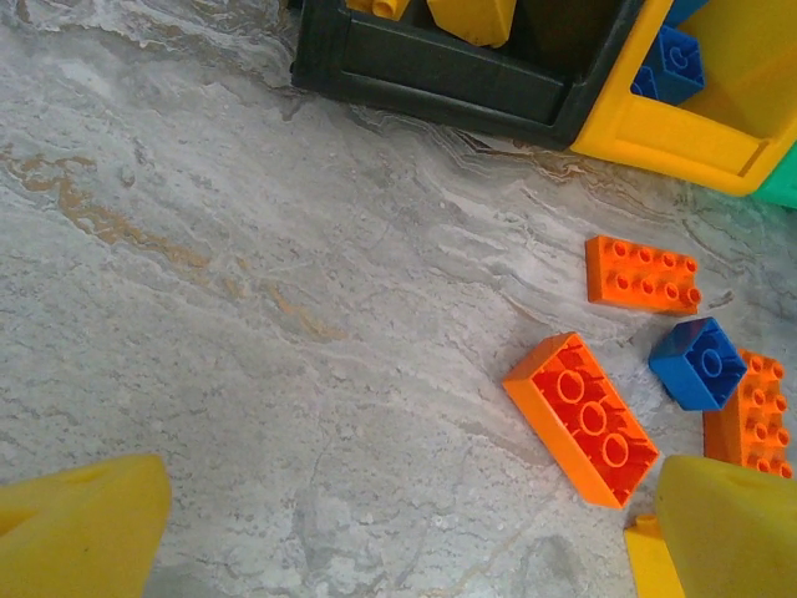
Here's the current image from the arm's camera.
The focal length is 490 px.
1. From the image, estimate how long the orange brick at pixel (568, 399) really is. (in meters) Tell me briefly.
Probably 0.067 m.
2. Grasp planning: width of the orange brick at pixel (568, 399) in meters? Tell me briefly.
Roughly 0.036 m.
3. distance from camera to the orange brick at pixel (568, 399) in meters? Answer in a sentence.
The camera is 0.191 m from the orange brick at pixel (568, 399).
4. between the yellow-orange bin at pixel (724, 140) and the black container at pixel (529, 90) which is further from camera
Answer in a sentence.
The yellow-orange bin sits farther back.
